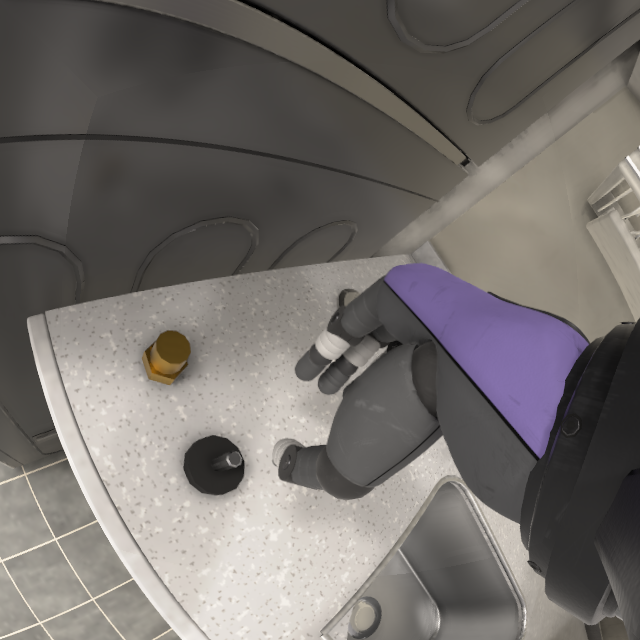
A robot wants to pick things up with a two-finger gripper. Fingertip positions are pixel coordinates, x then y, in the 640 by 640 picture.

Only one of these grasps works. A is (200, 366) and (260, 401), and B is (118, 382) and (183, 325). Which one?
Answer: B

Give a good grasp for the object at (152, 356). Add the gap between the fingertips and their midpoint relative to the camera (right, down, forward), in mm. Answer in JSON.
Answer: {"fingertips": [[132, 342], [195, 383]], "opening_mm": 52, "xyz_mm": [-106, 29, 205]}

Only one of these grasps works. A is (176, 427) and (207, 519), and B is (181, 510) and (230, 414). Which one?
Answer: B

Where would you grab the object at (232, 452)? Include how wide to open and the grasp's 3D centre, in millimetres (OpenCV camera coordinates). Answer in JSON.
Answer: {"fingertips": [[199, 421], [233, 508]], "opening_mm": 61, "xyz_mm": [-67, 94, 190]}

